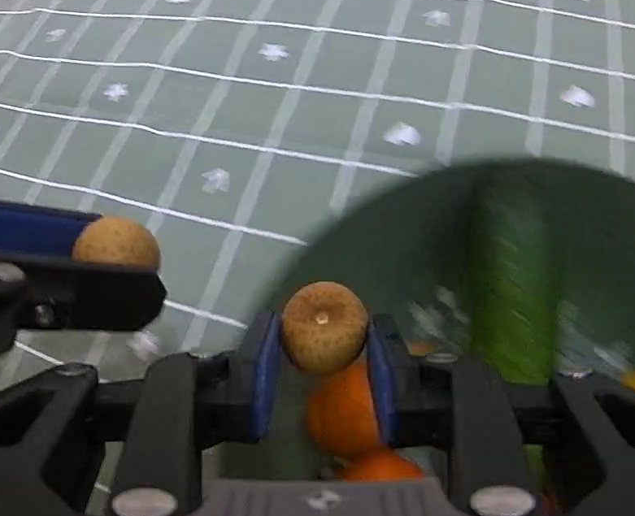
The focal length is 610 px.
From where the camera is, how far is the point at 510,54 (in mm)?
344

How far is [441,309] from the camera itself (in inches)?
10.75

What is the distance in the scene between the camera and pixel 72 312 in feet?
0.458

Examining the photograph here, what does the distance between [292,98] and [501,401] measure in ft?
0.961

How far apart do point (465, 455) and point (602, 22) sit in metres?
0.367

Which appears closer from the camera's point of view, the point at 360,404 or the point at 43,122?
the point at 360,404

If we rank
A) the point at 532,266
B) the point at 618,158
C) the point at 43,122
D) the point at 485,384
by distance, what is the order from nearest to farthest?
1. the point at 485,384
2. the point at 532,266
3. the point at 618,158
4. the point at 43,122

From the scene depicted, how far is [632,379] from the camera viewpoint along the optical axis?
20.4cm

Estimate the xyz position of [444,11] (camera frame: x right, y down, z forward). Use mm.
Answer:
(83, -159, 368)

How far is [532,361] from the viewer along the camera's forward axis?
202mm

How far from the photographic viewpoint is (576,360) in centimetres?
24.5

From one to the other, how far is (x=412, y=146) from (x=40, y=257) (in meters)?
0.230

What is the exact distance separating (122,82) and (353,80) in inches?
6.16

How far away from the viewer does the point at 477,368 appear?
0.099 m

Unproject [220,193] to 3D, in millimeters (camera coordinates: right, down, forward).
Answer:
(-53, -35, 329)

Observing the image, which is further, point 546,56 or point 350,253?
point 546,56

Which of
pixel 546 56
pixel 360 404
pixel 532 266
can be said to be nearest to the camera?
pixel 532 266

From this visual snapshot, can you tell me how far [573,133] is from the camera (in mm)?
311

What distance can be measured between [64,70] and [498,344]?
355mm

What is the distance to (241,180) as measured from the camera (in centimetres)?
33.1

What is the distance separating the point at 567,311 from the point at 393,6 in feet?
0.784

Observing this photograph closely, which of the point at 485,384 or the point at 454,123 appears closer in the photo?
the point at 485,384

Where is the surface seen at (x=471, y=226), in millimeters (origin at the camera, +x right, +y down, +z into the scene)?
(60, -12, 235)
